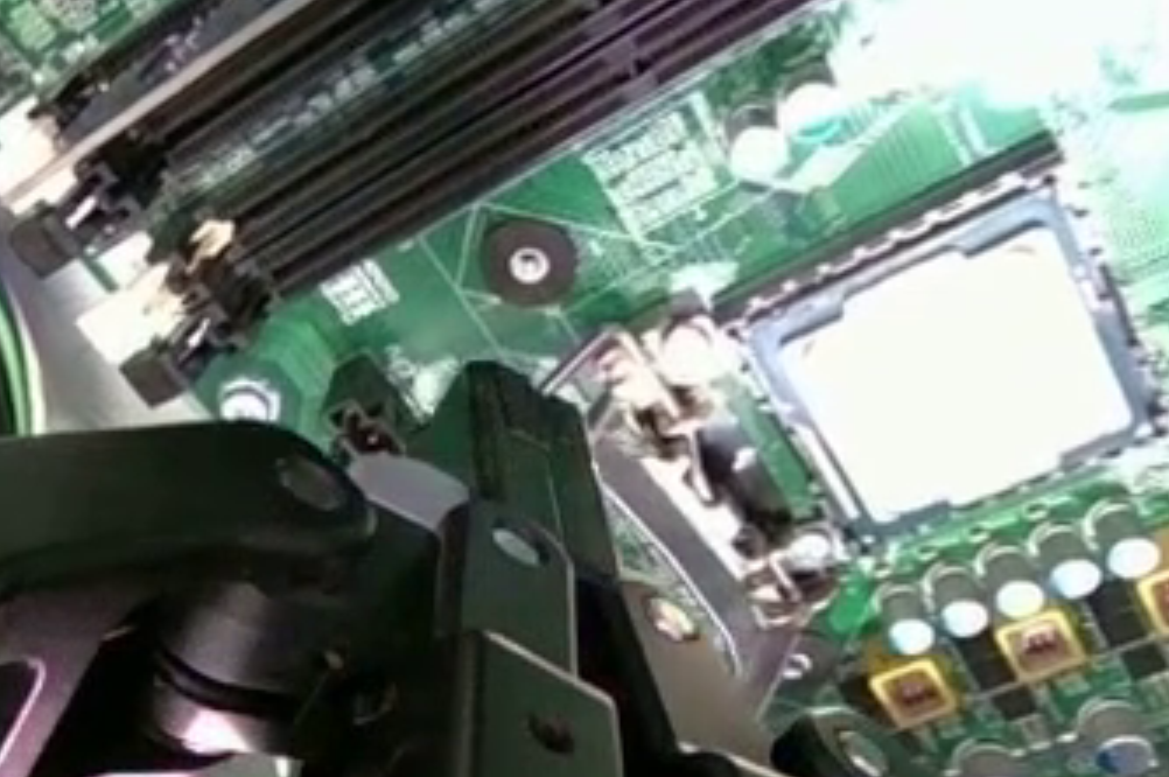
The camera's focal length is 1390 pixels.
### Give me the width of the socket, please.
36mm

